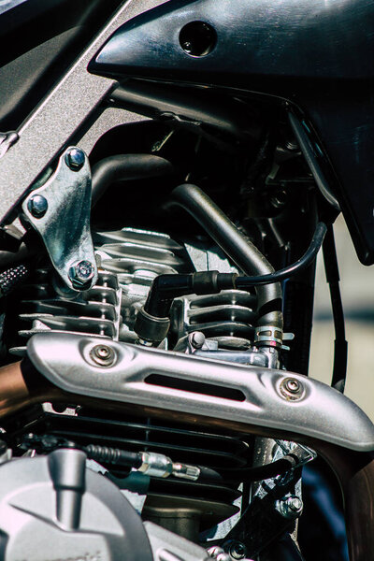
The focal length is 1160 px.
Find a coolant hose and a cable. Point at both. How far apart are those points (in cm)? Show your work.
Coolant hose: at (234, 249), depth ≈ 93.9 cm
Cable: at (208, 284), depth ≈ 90.7 cm
Offset in the image plane ≈ 3.5 cm
Depth offset = 93.9 - 90.7 = 3.2 cm
Distance = sqrt(offset in the image plane^2 + depth offset^2) = sqrt(3.5^2 + 3.2^2) = 4.7 cm
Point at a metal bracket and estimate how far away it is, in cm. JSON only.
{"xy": [65, 220], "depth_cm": 86.9}
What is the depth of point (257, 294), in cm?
93.9
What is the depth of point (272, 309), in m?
0.926
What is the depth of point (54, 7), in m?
0.888
